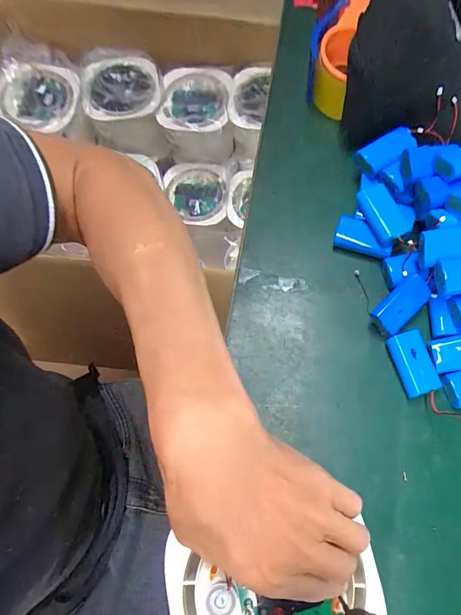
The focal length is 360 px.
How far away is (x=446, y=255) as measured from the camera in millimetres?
357

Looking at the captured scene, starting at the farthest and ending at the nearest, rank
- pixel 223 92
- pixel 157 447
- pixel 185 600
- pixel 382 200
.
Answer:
pixel 223 92
pixel 382 200
pixel 185 600
pixel 157 447

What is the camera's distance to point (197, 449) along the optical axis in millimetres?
169

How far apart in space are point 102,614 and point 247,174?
0.739 metres

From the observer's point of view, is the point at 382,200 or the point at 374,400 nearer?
the point at 374,400

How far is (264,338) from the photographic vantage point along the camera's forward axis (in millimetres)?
382

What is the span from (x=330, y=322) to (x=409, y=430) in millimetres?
141

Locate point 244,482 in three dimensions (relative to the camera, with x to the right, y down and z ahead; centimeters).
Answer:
(0.7, 8.6, 16.3)

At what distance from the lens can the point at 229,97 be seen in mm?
668

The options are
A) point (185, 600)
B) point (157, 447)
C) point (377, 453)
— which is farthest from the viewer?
point (377, 453)

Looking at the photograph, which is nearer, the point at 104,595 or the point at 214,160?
the point at 104,595

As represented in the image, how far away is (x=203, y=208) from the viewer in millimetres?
725

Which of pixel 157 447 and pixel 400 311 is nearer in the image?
pixel 157 447

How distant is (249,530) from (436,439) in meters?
0.255

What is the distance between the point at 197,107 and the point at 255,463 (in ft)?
2.197

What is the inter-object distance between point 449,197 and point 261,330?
23.7cm

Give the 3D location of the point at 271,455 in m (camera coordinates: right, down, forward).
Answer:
(0.022, 0.078, 0.176)

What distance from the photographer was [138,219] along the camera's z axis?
263 millimetres

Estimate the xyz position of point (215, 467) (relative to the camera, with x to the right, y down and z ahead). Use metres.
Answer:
(-0.007, 0.078, 0.164)

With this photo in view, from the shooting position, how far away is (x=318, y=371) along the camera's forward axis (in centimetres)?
36.0

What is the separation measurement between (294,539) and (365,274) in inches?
12.11

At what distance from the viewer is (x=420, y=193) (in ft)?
1.298

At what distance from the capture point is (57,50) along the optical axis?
2.369 feet
